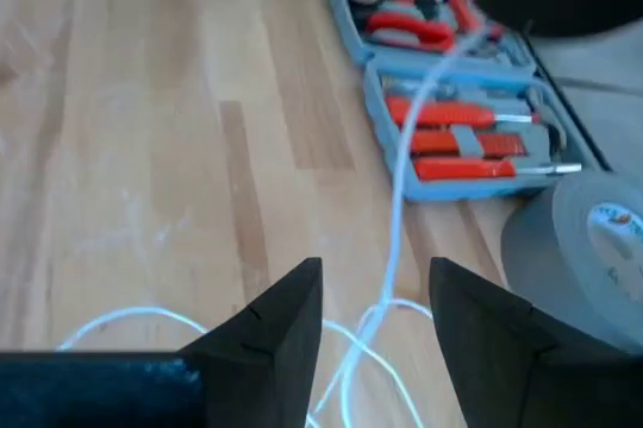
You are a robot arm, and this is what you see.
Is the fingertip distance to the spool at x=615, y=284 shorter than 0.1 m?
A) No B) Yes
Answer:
A
